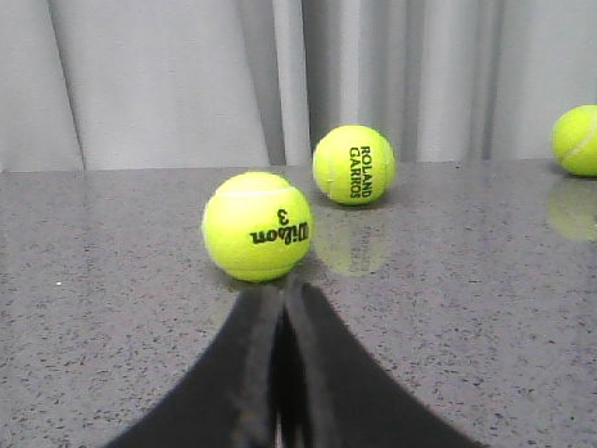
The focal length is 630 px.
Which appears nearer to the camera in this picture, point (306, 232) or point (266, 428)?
point (266, 428)

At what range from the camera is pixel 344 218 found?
1.669 ft

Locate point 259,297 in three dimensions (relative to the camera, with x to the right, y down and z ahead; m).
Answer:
(-0.007, 0.013, 0.115)

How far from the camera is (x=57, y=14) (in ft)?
2.03

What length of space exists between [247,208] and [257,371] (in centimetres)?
28.4

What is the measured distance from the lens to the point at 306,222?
0.39m

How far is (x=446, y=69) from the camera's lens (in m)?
0.64

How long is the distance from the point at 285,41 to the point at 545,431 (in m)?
0.46

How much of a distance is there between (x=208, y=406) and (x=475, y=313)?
30.3 cm

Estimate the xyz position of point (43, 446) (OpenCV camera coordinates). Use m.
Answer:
(-0.105, 0.091, 0.264)

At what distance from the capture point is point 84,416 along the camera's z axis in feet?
0.92

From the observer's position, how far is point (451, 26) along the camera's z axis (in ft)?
2.04

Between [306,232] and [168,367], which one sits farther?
[306,232]

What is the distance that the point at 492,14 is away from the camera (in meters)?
0.65

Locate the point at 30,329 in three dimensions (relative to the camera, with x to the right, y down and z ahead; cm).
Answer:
(-15.0, 5.9, 35.4)

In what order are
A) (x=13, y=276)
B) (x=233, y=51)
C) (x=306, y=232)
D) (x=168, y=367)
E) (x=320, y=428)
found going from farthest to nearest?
(x=233, y=51)
(x=13, y=276)
(x=306, y=232)
(x=168, y=367)
(x=320, y=428)

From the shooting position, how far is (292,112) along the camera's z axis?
0.65 metres

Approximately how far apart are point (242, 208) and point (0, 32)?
1.292 ft

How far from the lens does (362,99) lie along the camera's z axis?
0.65m

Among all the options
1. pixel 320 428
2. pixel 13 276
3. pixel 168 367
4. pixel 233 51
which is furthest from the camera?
pixel 233 51

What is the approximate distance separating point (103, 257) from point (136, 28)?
282 millimetres

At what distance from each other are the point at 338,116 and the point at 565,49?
9.31 inches

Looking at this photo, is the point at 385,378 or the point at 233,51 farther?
the point at 233,51
